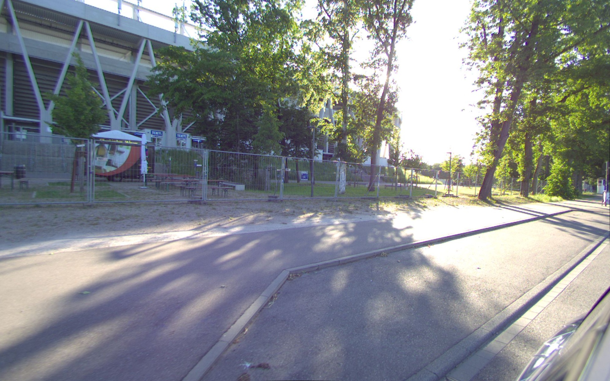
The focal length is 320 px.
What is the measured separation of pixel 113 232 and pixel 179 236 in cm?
133

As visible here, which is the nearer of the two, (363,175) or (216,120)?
(216,120)

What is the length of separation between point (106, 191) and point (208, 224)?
8886 millimetres

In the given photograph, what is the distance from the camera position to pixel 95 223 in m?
7.00

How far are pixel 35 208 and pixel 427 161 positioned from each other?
1817 inches

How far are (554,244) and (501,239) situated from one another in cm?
121

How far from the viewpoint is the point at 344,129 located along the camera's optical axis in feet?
73.1

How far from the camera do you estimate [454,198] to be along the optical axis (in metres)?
21.3

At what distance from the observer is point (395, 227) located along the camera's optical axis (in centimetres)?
878

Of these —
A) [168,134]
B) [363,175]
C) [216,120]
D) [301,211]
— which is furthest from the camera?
[363,175]

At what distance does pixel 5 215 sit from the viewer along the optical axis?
739 centimetres

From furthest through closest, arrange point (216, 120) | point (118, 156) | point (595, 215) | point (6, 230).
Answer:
point (216, 120) → point (118, 156) → point (595, 215) → point (6, 230)

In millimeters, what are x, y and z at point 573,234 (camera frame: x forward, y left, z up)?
(9737, -8406, -1429)

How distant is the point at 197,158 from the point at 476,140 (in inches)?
1529

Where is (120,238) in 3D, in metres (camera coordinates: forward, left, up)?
(5.91, 3.38, -0.94)

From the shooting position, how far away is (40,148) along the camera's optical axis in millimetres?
37809

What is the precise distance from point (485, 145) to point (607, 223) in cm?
1261

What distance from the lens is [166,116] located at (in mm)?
51194

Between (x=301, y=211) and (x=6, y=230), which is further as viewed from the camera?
(x=301, y=211)

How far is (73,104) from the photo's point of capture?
1300 cm

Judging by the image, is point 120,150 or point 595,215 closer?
point 595,215

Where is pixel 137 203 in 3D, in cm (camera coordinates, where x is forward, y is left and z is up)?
(1103, 573, -56)

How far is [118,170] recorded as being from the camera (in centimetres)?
2245
